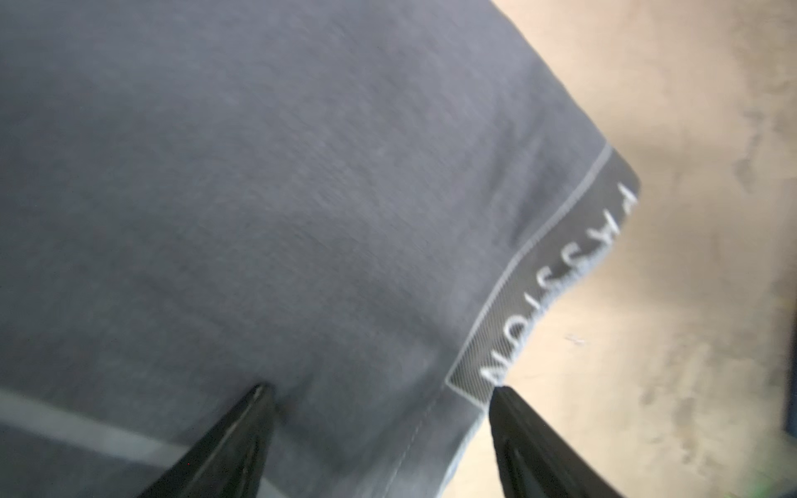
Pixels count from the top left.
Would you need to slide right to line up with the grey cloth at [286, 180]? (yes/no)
no
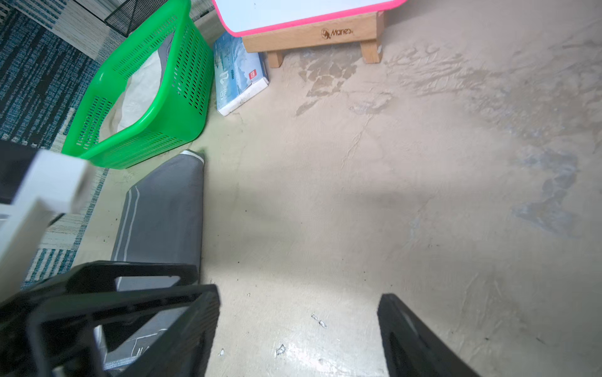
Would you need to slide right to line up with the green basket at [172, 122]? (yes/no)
no
